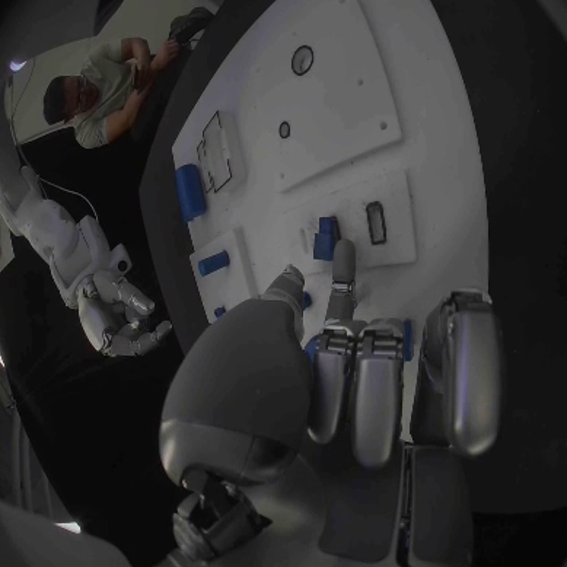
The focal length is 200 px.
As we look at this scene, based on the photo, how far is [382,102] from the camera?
101mm

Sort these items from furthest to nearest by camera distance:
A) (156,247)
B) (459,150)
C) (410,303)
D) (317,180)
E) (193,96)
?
1. (156,247)
2. (193,96)
3. (317,180)
4. (410,303)
5. (459,150)

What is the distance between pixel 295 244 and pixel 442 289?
126 mm

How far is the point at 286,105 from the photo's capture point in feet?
0.48

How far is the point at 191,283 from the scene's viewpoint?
15.21 inches

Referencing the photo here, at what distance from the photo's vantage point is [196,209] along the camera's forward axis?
25.4 centimetres

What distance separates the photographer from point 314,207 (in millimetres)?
157

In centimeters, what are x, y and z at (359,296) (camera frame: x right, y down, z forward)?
(6.4, 0.8, 15.9)

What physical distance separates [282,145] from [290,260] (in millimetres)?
85

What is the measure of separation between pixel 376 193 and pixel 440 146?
0.173ft

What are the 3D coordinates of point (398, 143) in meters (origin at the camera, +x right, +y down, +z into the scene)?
(0.076, -0.079, 0.109)

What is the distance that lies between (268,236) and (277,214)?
2.3cm

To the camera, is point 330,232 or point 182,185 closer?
point 330,232

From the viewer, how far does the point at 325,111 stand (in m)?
0.13

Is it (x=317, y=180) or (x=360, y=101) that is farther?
(x=317, y=180)

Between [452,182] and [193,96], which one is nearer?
[452,182]

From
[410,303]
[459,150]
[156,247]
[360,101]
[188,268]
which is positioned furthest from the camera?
[156,247]

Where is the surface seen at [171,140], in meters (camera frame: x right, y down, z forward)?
(-0.216, -0.219, 0.311)

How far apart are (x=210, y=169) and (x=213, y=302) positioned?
0.520 feet

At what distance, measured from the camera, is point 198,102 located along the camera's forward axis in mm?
229

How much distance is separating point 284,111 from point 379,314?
0.16m

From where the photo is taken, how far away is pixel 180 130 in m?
0.28

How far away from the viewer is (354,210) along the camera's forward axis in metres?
0.14
